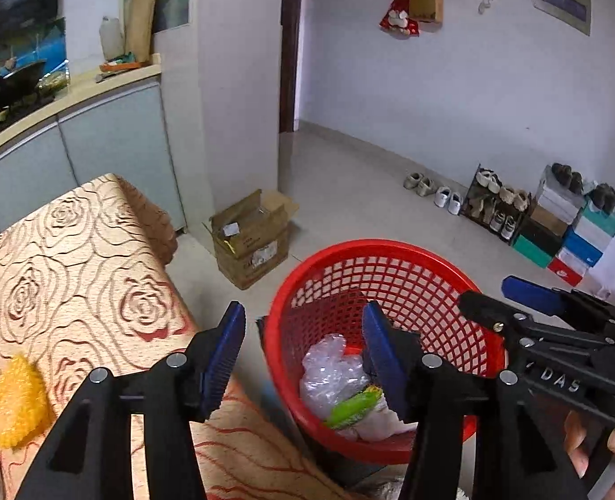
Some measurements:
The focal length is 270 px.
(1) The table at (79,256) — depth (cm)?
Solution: I'd say 21.4 cm.
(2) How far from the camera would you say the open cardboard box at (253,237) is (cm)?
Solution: Estimated at 91.9 cm.
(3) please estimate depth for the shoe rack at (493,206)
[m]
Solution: It's 1.321 m away.
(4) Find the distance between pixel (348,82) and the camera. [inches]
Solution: Maybe 68.3 in.
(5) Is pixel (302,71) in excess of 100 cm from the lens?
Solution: Yes
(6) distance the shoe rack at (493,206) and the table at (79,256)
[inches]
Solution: That's roughly 68.7 in.
